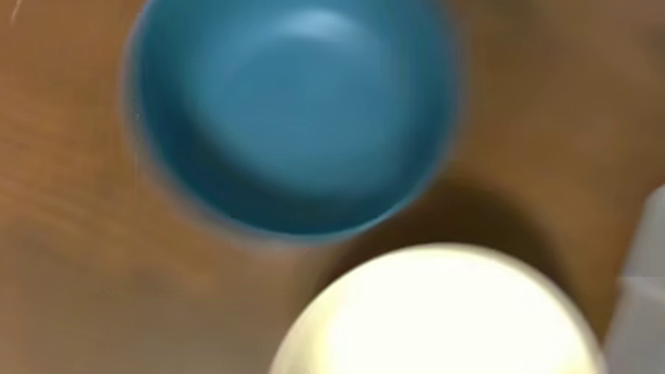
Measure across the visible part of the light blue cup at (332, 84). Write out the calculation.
Physical size ≈ 16.7 cm
Edge pixels: (127, 84), (458, 84)
Size in pixels = 458 - 127 = 331 px
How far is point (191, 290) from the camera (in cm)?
34.9
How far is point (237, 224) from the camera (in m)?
0.316
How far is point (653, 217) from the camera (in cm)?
37.3
